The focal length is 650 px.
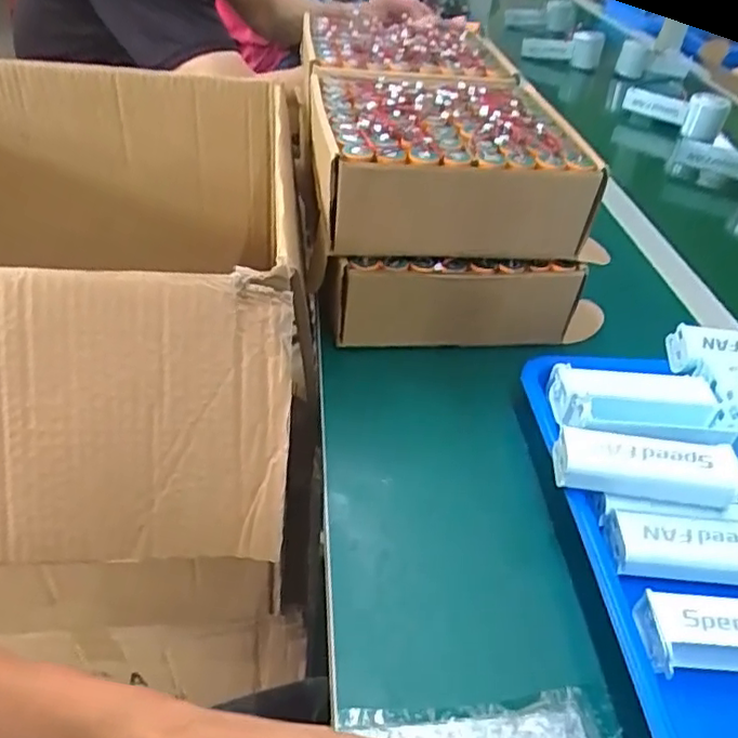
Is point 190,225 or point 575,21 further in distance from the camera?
point 575,21

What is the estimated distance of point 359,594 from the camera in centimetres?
36.1

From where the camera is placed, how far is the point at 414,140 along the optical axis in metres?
0.439

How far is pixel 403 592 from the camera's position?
37.3 cm

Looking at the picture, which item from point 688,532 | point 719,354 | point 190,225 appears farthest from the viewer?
point 190,225

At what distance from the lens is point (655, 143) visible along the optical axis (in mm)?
1017

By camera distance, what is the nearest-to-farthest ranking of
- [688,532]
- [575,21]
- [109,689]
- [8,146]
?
[109,689] < [688,532] < [8,146] < [575,21]

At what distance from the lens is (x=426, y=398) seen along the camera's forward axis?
0.491 m

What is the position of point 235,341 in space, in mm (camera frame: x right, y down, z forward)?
(-81, -17, 390)

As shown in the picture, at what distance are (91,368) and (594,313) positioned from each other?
0.397 m

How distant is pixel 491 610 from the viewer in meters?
0.370

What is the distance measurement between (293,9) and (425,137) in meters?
0.753

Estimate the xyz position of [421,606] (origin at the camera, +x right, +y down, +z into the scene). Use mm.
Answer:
(30, 136, 370)

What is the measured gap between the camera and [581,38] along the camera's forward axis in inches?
43.74

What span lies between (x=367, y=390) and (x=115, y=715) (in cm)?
28.5

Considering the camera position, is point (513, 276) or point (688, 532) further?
point (513, 276)

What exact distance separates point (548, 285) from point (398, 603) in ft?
0.866

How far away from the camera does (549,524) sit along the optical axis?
1.362 feet

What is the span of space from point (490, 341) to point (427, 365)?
57mm

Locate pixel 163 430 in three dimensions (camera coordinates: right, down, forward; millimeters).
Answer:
(-123, 37, 389)

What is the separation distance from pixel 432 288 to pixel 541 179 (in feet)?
0.355

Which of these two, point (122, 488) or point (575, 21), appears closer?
point (122, 488)

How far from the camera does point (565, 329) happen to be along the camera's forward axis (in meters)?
0.526
